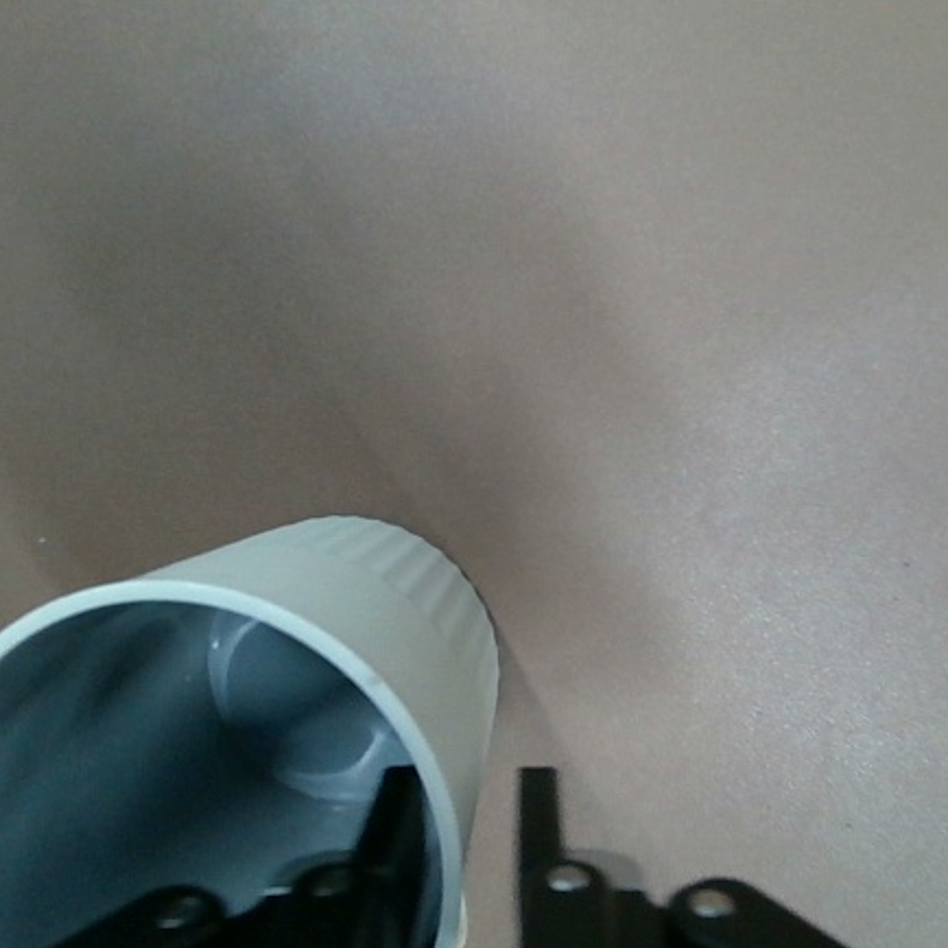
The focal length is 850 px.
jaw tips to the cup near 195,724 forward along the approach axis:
4.1 centimeters
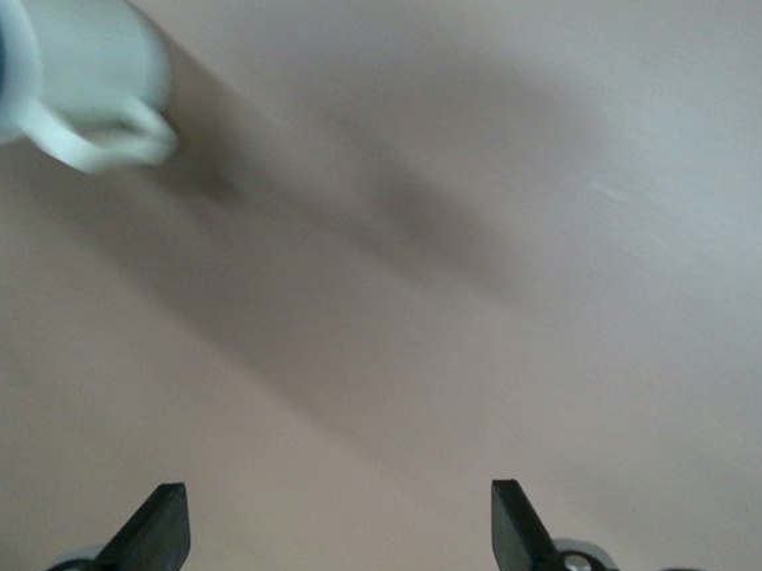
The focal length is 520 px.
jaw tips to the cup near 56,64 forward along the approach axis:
11.0 centimeters
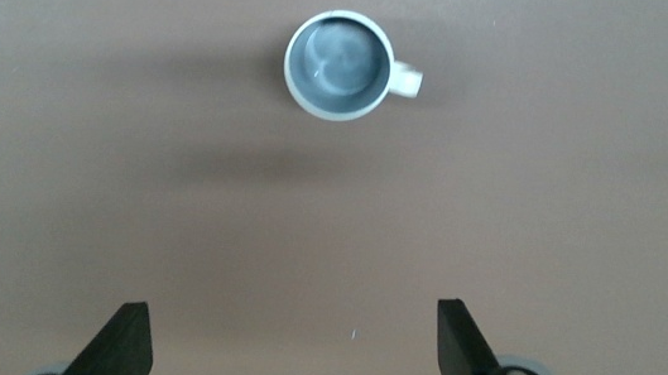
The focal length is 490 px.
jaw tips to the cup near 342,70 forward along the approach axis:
30.7 centimeters
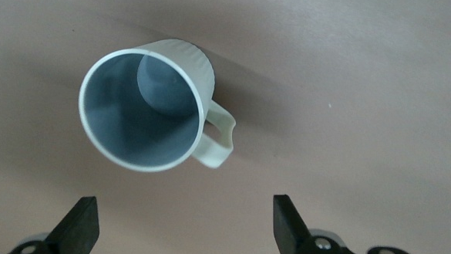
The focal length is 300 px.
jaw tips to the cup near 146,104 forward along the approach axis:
12.4 centimeters
